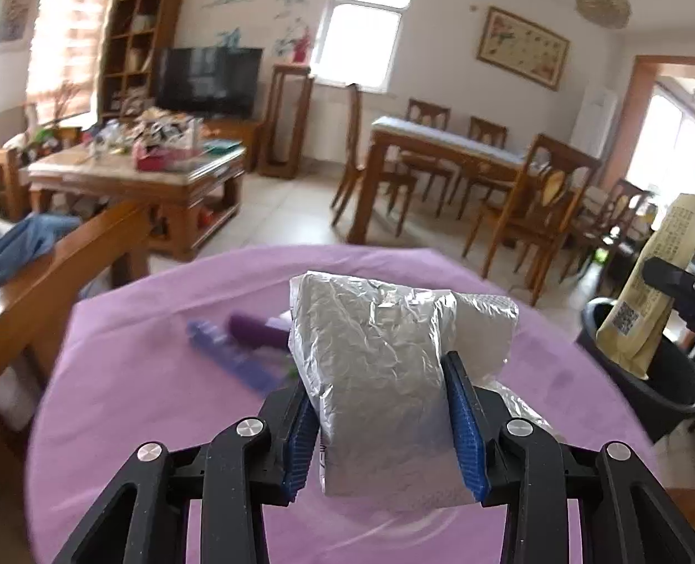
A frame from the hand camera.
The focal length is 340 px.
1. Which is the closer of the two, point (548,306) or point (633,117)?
Point (548,306).
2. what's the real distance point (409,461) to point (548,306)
Roughly 7.9 ft.
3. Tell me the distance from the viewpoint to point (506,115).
Roughly 10.3 ft.
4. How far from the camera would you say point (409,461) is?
Roughly 0.3 ft.
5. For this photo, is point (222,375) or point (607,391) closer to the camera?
Point (222,375).
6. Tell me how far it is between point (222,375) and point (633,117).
Roughly 14.4 ft.
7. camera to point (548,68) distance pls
Roughly 9.1 ft.
